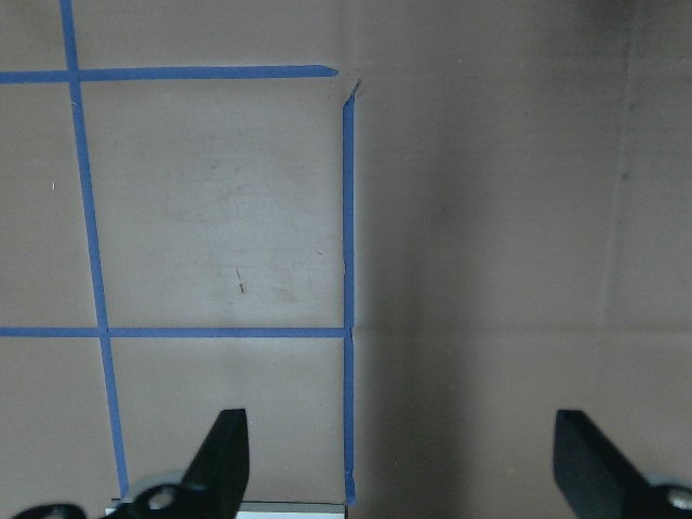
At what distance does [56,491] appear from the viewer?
1.728ft

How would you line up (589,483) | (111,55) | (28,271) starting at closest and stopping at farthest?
(589,483), (111,55), (28,271)

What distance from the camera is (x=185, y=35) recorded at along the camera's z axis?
16.81 inches

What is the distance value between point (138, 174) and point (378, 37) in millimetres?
245

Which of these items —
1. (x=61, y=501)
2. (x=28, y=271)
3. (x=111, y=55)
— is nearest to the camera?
(x=111, y=55)

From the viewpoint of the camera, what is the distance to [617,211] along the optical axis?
1.477 ft

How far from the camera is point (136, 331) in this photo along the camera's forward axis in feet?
1.595

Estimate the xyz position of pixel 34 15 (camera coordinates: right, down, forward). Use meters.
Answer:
(-0.272, -0.209, 0.426)

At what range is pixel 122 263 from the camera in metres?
0.472

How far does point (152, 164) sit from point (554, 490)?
1.666 ft

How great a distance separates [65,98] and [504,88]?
1.262 ft

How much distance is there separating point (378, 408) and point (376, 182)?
0.223m

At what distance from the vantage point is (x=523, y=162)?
0.443m

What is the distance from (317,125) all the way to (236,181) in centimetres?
8.9

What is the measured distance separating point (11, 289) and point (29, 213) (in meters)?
0.078

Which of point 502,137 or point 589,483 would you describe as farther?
point 502,137

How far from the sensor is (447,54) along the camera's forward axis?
1.396ft

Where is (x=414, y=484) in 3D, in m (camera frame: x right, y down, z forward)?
(0.066, 0.233, 0.515)

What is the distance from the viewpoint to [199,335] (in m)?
0.485

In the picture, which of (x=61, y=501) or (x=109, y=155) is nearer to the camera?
(x=109, y=155)

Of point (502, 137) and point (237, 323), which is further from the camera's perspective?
point (237, 323)

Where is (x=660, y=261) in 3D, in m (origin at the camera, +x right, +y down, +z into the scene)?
(0.285, 0.003, 0.459)

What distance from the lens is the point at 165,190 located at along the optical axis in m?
0.457
